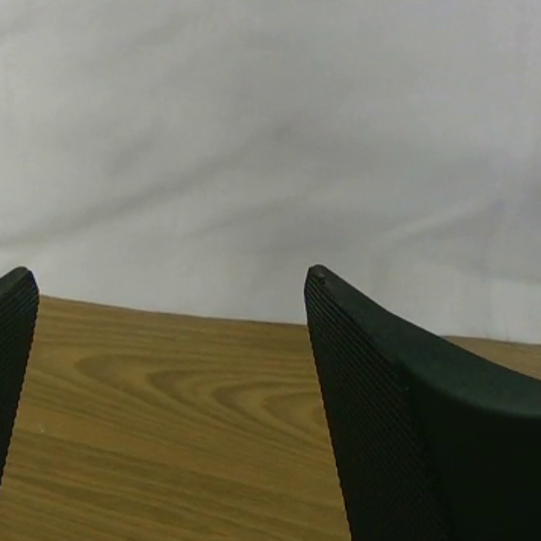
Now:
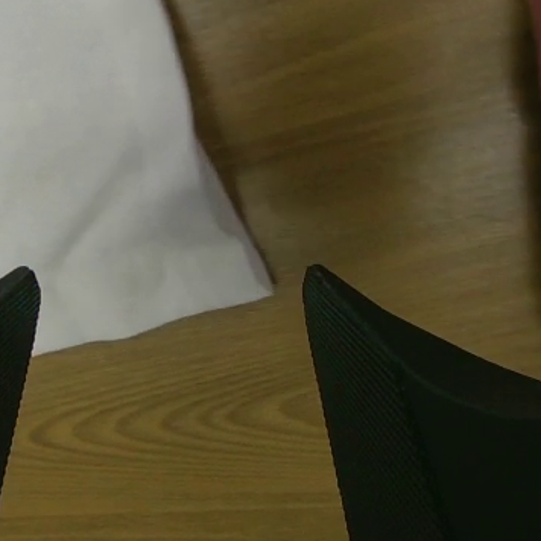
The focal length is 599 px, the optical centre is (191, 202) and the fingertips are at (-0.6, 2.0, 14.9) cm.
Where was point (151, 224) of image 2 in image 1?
[470, 246]
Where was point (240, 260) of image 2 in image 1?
out of view
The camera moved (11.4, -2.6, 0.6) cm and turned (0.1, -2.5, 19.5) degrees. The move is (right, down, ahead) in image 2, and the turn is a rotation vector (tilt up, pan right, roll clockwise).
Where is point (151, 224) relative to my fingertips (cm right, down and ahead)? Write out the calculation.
Match in image 1: (470, 246)
Lens distortion: small
Without the rotation = (470, 246) rotated by (-0.1, 2.5, -19.5) degrees = (501, 146)
Shift in x = 501 - 151 = 350 px
Pixels from centre = 501 - 191 = 310 px
Depth = (focal length × move right - pixels from centre × move ahead) / shift = (599 × 11.4 - 310 × 0.6) / 350 = (6828.6 - 186) / 350 = 6642.6 / 350 = 19.0 cm
Right of the camera = (x - centre x) × depth / focal length = (151 - 191) × 19.0 / 599 = -1.3 cm
Down from the camera = (y - centre y) × depth / focal length = (224 - 202) × 19.0 / 599 = 0.7 cm
Offset = (right, down, depth) - fingertips = (-1.3, 0.7, 19.0) - (-0.6, 2.0, 14.9) = (-0.7, -1.3, 4.1) cm
Is that point where the fingertips would close? no
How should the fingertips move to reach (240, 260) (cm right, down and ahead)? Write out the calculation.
Match in image 1: out of view, so can't triangulate
Estimated depth ≈ 19.0 cm
Right of the camera = (x - centre x) × depth / focal length = (240 - 191) × 19.0 / 599 = 1.6 cm
Down from the camera = (y - centre y) × depth / focal length = (260 - 202) × 19.0 / 599 = 1.8 cm
Offset = (right, down, depth) - fingertips = (1.6, 1.8, 19.0) - (-0.6, 2.0, 14.9) = (2.2, -0.2, 4.1) cm
Is that point where the fingertips would close? no
